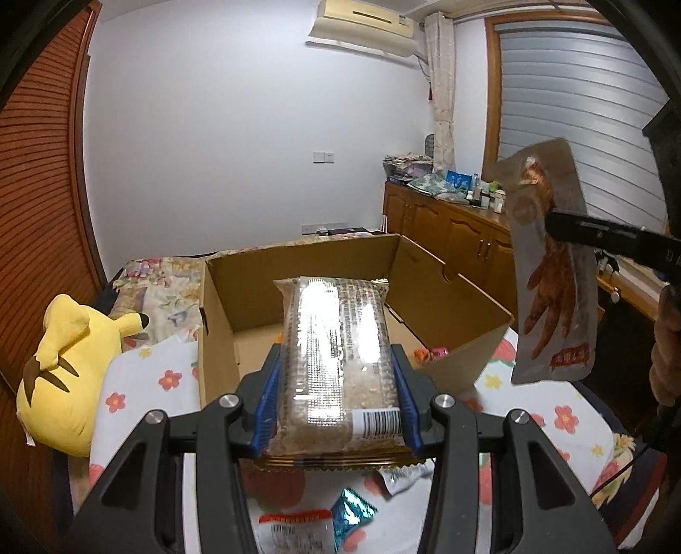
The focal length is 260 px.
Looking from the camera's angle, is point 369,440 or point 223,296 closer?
point 369,440

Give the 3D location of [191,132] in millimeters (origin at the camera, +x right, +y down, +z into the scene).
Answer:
(-1026, -1041, 1388)

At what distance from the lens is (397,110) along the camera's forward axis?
182.2 centimetres

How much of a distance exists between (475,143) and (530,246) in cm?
194.3

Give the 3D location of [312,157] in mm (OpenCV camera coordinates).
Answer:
(-201, -942, 1826)

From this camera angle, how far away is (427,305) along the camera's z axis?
361mm

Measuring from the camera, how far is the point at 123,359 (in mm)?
281

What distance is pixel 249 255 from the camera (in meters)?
0.322

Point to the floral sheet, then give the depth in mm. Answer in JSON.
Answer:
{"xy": [141, 384], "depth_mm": 255}

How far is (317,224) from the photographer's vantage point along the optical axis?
6.987 feet

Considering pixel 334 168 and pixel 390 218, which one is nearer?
pixel 334 168

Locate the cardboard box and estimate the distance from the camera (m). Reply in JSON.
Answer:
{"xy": [430, 264], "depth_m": 0.348}

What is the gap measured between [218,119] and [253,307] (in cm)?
173.3

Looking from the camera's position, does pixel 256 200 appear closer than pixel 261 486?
No

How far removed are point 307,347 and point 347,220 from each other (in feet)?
7.165

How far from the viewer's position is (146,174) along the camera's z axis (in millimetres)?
1391

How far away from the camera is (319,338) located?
0.104 m

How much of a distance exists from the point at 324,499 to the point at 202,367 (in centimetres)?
16.2

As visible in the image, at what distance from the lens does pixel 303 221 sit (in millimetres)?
2071
